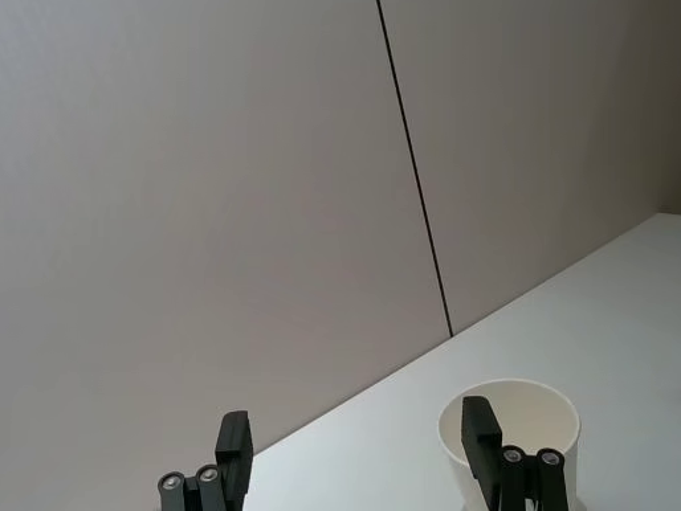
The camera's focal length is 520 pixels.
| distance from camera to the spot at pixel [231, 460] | 17 cm. |
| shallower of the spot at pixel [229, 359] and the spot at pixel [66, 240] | The spot at pixel [66, 240]. |
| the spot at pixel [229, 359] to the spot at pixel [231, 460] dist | 34 cm. |
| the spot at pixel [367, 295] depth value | 56 cm. |
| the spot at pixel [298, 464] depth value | 50 cm. |
